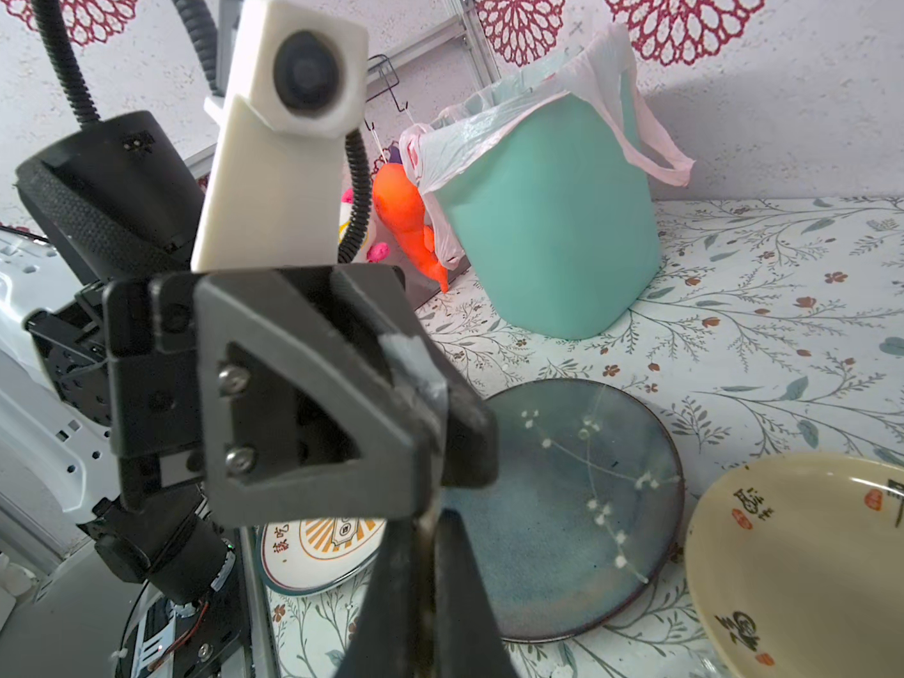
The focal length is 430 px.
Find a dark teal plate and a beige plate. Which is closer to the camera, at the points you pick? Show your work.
Dark teal plate: at (577, 518), depth: about 32.1 cm
Beige plate: at (858, 574), depth: about 23.0 cm
Compare the depths: 23.0 < 32.1
Closer: beige plate
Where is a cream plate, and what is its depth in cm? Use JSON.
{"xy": [312, 553], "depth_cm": 41.6}
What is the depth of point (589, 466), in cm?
35.0
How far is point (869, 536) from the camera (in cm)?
23.9
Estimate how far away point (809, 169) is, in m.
0.53
